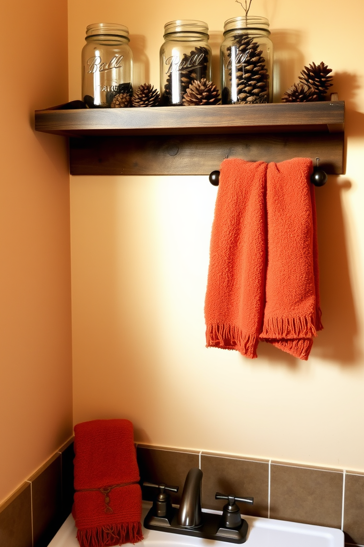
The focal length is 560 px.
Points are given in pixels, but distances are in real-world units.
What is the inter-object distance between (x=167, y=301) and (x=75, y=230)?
315mm

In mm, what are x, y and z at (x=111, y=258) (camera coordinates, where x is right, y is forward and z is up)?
(-187, 1493, 39)

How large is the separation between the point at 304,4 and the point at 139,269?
755mm

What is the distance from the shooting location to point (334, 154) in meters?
1.30

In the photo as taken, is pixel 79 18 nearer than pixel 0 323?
No

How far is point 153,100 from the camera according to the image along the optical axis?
1266mm

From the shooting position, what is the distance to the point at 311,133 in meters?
1.31

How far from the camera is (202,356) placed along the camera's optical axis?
4.81ft

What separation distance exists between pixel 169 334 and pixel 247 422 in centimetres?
30

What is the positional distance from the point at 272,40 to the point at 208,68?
169mm

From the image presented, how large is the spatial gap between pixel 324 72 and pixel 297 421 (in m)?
0.83

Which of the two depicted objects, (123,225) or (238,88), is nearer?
(238,88)

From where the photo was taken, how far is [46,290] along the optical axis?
141cm

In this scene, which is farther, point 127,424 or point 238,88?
point 127,424

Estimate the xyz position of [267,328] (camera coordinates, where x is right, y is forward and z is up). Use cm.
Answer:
(19, 127, -12)

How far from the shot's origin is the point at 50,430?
146cm

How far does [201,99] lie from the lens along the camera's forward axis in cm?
123

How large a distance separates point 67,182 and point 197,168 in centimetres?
36

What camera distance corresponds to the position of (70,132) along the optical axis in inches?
53.2

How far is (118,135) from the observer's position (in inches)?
55.5

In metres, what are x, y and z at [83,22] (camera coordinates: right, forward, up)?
(-0.25, 1.43, 0.65)
